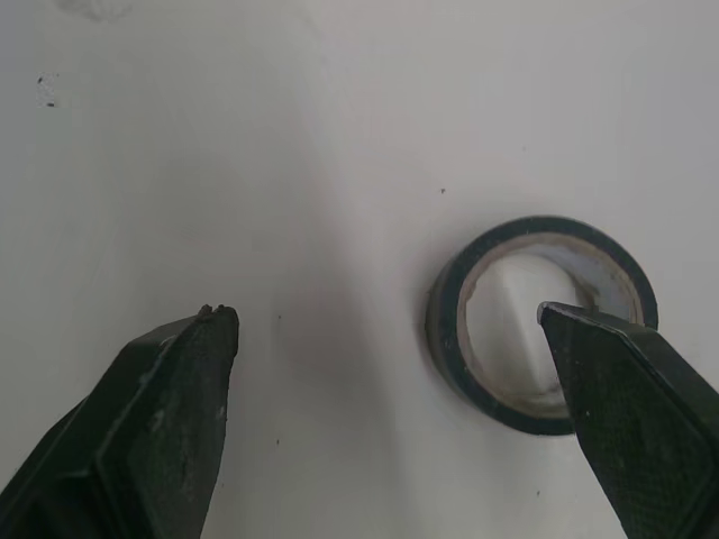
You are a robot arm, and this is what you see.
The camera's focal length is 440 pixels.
i need the depth for the point at [215, 149]
Roughly is fine.
11 cm

What is the distance between the camera and the point at [255, 80]? Roughly is fine.
12 cm

the depth at the point at [647, 285]? Roughly is fine.
10 cm

Where along the depth axis is the point at [431, 302], counting from the camera? Roughly is fine.
11 cm

Now find how far the point at [255, 80] is from the point at [215, 149]. Roughly is fine.
2 cm

What's the distance from my viewpoint to the point at [120, 93]? Roughly is fine.
11 cm

What's the range from the camera to the point at [233, 149]? Roughly is fine.
11 cm

